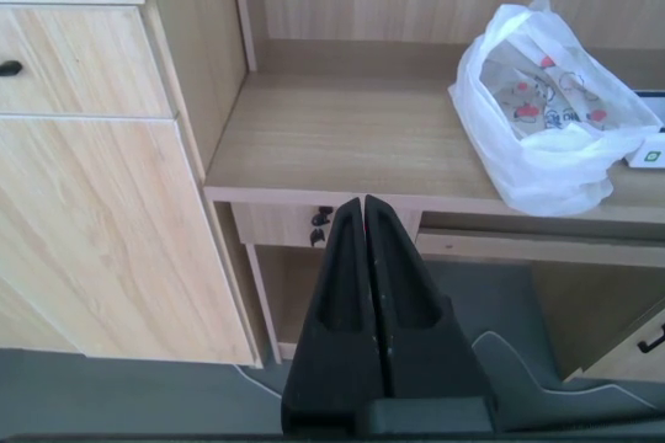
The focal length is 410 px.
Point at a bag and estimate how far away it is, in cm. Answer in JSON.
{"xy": [559, 135], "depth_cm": 42.5}
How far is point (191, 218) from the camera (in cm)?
53.5
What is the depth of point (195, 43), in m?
0.45
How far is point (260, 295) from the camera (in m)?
0.72
